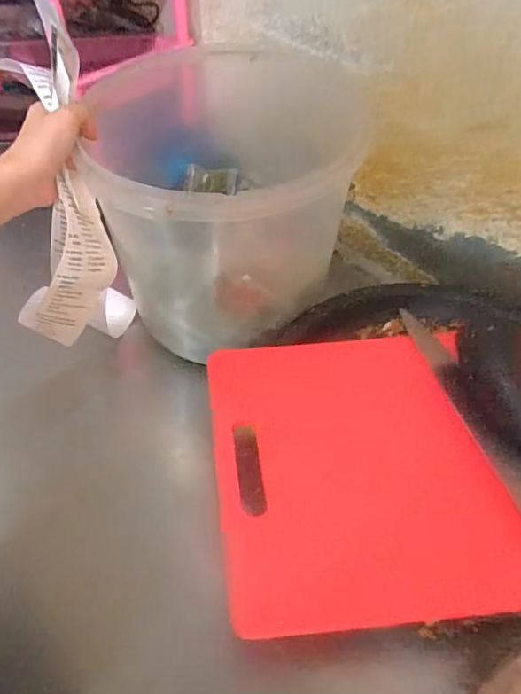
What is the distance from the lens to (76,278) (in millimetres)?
444

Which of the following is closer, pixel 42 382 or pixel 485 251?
pixel 485 251

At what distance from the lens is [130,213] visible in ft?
1.243

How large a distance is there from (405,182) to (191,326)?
280mm

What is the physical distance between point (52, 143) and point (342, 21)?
0.317 m

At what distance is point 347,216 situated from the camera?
648 mm

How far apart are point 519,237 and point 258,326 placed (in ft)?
0.861

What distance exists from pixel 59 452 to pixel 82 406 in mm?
64

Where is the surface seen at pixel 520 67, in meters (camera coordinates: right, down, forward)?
(0.208, -0.224, 0.428)

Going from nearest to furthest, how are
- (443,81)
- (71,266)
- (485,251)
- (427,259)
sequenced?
(71,266), (443,81), (485,251), (427,259)

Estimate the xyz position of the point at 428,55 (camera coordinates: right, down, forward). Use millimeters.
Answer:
(150, -263, 475)

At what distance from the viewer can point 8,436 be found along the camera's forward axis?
60.7 centimetres

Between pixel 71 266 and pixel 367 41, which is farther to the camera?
pixel 367 41

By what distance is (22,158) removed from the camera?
1.243ft

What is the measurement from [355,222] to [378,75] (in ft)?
0.563

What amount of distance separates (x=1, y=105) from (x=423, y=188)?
618 mm

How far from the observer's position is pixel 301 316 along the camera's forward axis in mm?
548

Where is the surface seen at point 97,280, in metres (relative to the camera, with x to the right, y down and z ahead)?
(-0.153, -0.061, 0.460)

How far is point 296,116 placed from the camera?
0.648 meters

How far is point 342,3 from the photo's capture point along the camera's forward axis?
1.638 feet

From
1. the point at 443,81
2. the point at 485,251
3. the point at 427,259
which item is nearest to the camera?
the point at 443,81

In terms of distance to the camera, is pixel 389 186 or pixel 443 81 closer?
pixel 443 81

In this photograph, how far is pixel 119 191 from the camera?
0.377 m
